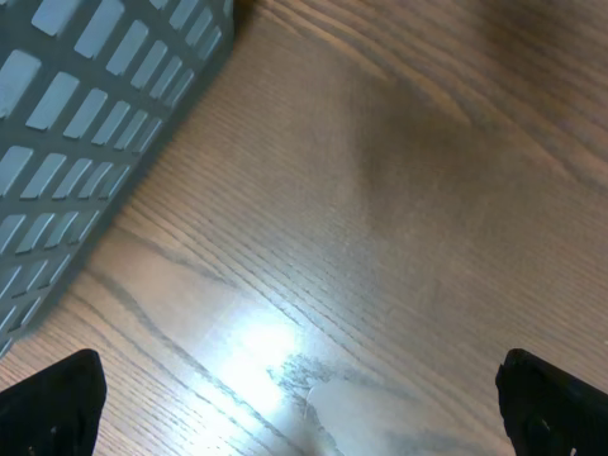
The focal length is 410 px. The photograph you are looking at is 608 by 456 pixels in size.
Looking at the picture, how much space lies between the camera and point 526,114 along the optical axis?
27.6 centimetres

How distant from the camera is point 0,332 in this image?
25.4 centimetres

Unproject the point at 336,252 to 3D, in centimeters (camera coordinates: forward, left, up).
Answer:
(29.2, -2.3, -1.8)

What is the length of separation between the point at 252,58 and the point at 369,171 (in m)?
0.119

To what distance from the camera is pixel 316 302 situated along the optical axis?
29.4cm

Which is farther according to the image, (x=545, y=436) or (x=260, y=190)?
(x=260, y=190)

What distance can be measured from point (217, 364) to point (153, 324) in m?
0.057

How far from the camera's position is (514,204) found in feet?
0.908

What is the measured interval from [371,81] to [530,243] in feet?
0.505

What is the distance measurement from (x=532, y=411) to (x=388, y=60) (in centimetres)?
26.0

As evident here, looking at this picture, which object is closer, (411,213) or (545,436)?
(545,436)

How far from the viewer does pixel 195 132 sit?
1.006ft

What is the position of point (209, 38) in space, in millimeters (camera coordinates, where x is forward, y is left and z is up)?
(250, 58, 116)

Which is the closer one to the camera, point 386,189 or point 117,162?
point 117,162

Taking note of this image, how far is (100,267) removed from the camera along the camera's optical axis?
0.317m

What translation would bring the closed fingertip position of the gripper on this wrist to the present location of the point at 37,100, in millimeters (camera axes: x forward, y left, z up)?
(65, 103, 85)

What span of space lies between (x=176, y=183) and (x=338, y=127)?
0.418 ft

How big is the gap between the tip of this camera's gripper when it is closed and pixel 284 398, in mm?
221

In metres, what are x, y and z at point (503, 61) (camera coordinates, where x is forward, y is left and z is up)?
(0.278, -0.135, 0.112)

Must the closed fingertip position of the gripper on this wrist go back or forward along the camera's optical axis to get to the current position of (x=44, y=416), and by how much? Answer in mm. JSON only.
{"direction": "back", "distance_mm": 17}

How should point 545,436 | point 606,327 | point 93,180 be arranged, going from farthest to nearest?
point 606,327
point 93,180
point 545,436

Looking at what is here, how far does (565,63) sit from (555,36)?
0.020 meters

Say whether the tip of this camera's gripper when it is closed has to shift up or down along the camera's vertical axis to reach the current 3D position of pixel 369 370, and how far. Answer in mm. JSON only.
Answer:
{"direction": "down", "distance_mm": 66}

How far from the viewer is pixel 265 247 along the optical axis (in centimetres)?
29.9

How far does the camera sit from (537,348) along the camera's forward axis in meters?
0.274

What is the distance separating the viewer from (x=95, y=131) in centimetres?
20.7

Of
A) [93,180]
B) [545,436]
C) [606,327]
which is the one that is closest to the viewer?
[545,436]
